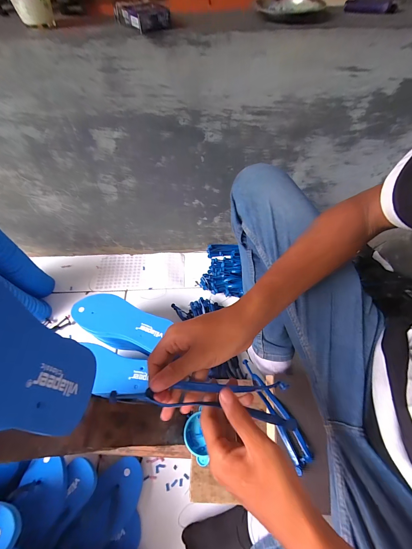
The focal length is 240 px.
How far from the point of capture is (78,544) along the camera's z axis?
400 millimetres

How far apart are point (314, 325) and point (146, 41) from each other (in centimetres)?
50.6

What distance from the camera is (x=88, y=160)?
1.758 ft

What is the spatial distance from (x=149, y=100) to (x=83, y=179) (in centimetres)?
24.7

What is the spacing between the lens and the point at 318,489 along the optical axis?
0.385m

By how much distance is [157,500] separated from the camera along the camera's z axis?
0.471 meters

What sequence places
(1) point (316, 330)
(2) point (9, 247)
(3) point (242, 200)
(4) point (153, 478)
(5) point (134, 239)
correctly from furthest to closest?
(5) point (134, 239)
(2) point (9, 247)
(4) point (153, 478)
(3) point (242, 200)
(1) point (316, 330)

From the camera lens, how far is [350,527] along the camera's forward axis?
271 mm

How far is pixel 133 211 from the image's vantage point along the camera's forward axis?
65.9 centimetres

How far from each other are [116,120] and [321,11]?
0.369 meters

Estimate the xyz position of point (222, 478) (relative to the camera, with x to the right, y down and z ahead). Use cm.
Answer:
(1.5, 18.9, 22.1)

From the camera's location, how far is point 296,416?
44.3cm

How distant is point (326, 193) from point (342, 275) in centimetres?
32.5

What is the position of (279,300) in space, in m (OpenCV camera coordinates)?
(0.085, 0.030, 0.284)

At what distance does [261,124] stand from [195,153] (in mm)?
141

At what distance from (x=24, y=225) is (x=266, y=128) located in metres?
0.680

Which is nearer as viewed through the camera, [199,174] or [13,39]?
[13,39]

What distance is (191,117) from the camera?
18.50 inches

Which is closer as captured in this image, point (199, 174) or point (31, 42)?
point (31, 42)

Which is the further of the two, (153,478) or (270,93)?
(153,478)

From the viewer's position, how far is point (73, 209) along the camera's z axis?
0.645 meters

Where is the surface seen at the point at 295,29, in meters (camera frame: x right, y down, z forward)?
(0.132, -0.364, 0.372)

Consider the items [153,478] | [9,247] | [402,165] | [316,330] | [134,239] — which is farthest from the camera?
[134,239]
